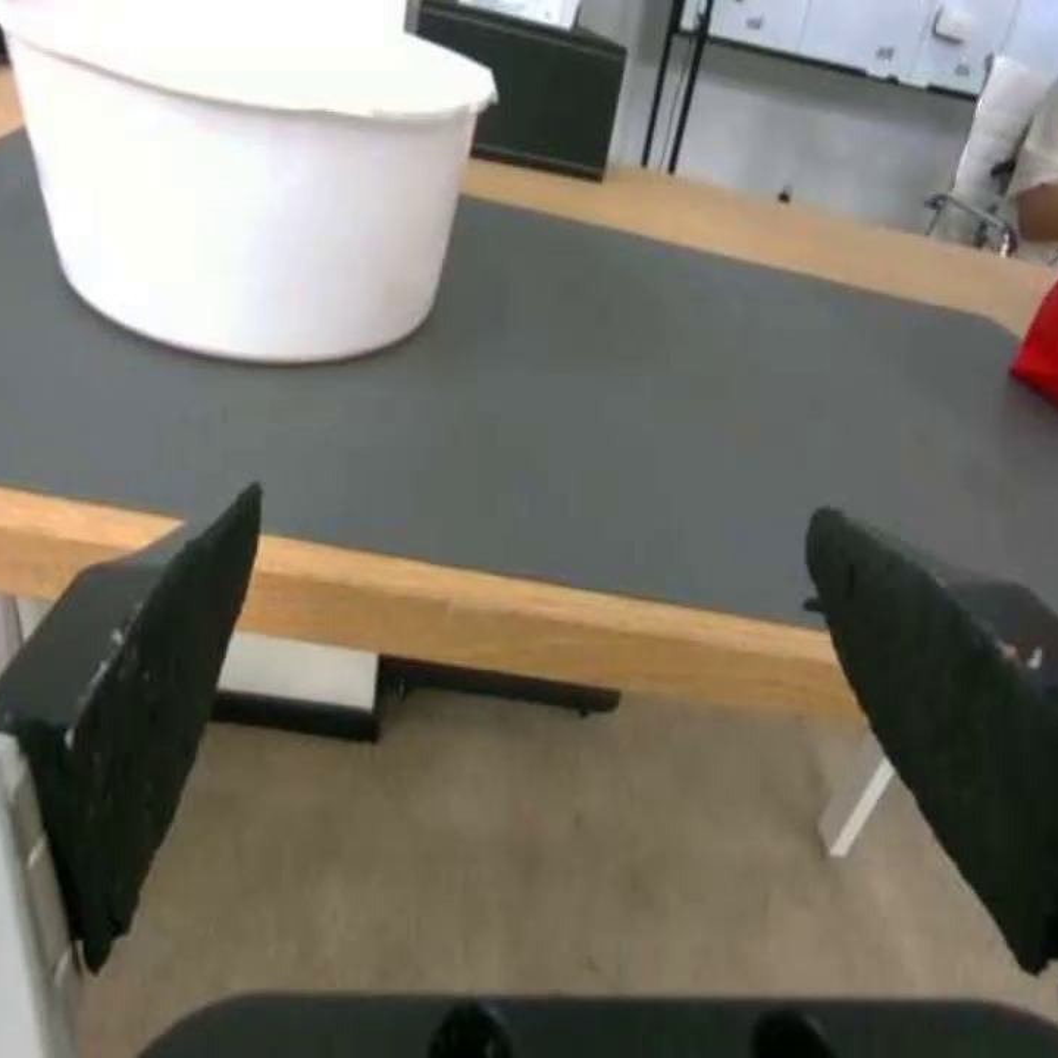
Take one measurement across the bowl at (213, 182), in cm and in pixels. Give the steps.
True span: about 18.1 cm
Edge pixels: (38, 182), (462, 182)
Span in pixels = 462 - 38 = 424 px
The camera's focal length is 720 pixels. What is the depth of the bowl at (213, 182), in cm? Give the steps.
Depth = focal length * true span / span in pixels = 720 * 18.1 / 424 = 30.7 cm
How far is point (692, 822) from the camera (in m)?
1.19
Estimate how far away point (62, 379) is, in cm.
28.6
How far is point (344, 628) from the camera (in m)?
0.25
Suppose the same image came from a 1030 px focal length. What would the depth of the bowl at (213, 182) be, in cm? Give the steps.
Depth = focal length * true span / span in pixels = 1030 * 18.1 / 424 = 44.0 cm
